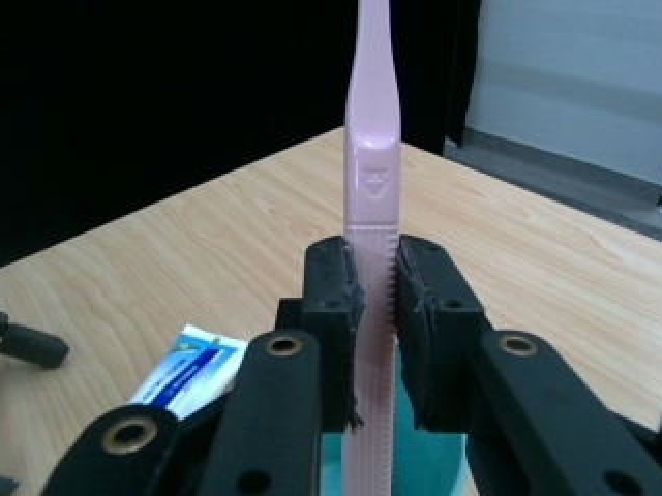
Prompt: Is the toothbrush at pixel 371,174 nearer the camera than the spot at pixel 499,358 is? Reply YES or NO.
Response: NO

Prompt: Is the spot at pixel 495,96 nearer the camera than the spot at pixel 203,443 is? Reply YES or NO.
Response: NO

Prompt: Is the spot at pixel 195,449 nearer the camera than the spot at pixel 538,162 is? Reply YES or NO.
Response: YES

